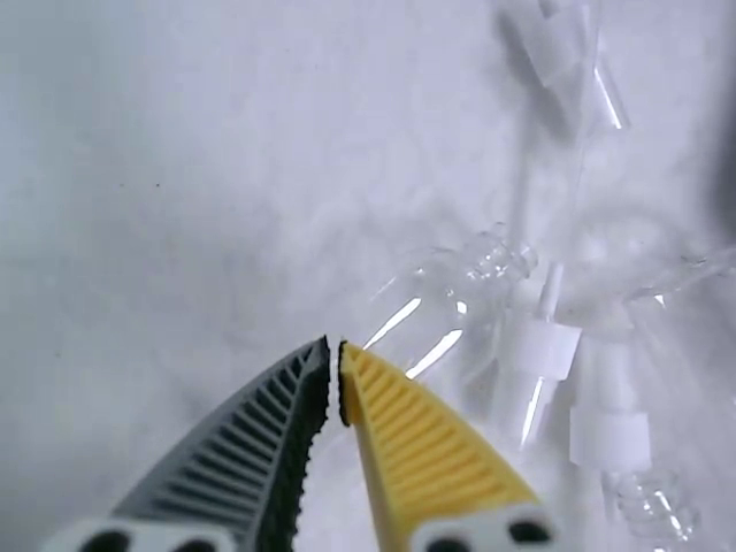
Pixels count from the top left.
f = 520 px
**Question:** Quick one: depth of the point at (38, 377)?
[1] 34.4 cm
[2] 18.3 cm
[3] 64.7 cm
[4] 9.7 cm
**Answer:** [2] 18.3 cm

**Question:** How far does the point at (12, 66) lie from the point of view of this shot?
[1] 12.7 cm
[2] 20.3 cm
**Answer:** [2] 20.3 cm

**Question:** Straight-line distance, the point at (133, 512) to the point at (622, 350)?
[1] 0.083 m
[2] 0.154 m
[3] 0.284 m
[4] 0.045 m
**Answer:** [2] 0.154 m

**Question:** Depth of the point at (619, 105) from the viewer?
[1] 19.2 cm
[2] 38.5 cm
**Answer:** [1] 19.2 cm

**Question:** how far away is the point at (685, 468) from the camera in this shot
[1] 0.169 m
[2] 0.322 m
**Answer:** [1] 0.169 m

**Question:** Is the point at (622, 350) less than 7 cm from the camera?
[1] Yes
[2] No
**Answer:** [2] No

